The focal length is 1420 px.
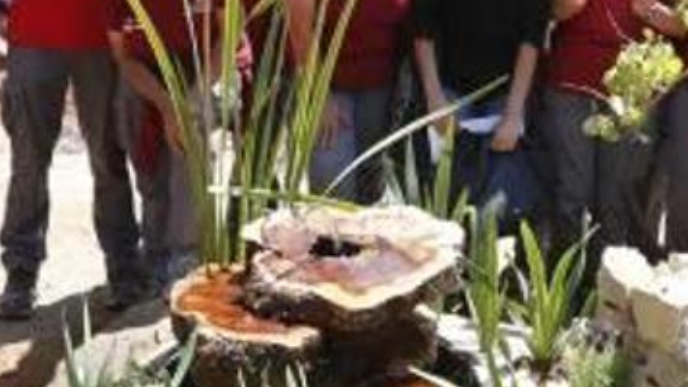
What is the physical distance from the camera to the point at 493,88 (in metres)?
4.44

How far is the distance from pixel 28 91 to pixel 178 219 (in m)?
0.64

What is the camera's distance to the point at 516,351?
4015 millimetres

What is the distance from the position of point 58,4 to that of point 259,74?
800 millimetres

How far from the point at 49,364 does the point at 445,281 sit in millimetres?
1483

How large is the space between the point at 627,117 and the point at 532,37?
1115 millimetres

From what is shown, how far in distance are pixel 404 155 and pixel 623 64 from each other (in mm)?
1491

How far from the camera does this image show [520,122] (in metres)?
4.43

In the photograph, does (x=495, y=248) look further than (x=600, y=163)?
No

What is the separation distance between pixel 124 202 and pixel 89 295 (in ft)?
1.43

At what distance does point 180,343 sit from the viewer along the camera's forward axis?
364cm

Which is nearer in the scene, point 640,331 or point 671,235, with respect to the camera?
point 640,331

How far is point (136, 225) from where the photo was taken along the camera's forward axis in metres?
4.89

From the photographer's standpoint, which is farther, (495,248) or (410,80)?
(410,80)

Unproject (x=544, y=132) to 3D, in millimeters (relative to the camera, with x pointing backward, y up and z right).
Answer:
(-4530, 195, 640)

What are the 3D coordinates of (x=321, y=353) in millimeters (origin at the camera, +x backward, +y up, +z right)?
(-3606, -402, -55)

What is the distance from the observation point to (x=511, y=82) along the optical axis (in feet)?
14.6

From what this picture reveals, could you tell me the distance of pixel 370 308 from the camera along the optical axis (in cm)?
348

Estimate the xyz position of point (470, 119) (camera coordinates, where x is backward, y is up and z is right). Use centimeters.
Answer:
(-450, 24, 40)

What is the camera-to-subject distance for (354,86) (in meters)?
4.57

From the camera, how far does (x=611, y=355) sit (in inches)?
152
